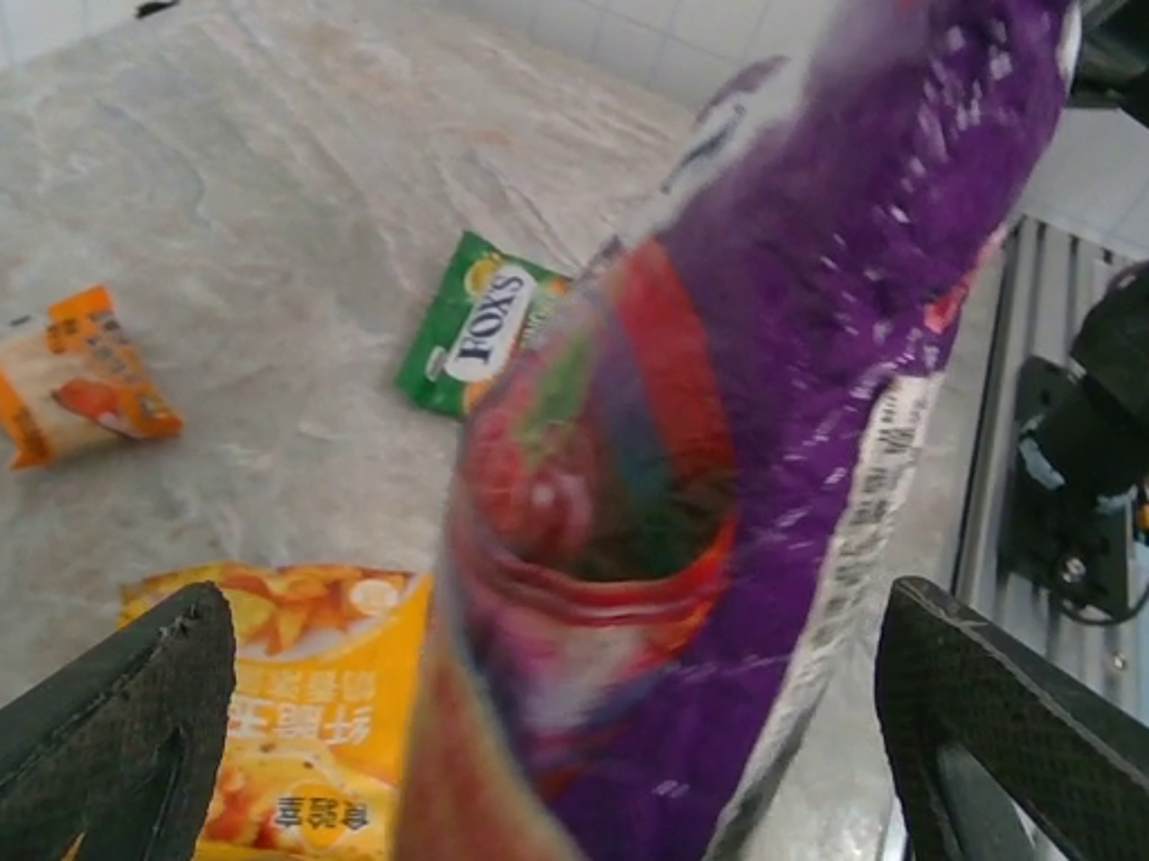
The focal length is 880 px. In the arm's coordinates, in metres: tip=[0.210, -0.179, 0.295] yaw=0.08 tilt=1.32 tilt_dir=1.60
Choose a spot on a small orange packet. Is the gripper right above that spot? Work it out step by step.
Small orange packet: at (64, 401)
Where the gripper would land: below the image
Error right in the image ≈ -0.182 m
Error up in the image ≈ 0.234 m
Image right, in the arm's axes = (cos(yaw), sin(yaw)) = (cos(0.08), sin(0.08)) = (0.997, 0.080)
Image up, in the arm's axes = (-sin(yaw), cos(yaw)) = (-0.080, 0.997)
Move = error right × image right + error up × image up = -0.182 × (0.997, 0.080) + 0.234 × (-0.080, 0.997) = (-0.200, 0.219) m
Goal = tip + move = (0.210, -0.179) + (-0.200, 0.219) = (0.010, 0.040) m
Length of the move = √((-0.200)² + 0.219²) = 0.297 m
Lined up (within 0.02 m)? 0.297 ≥ 0.02, so no
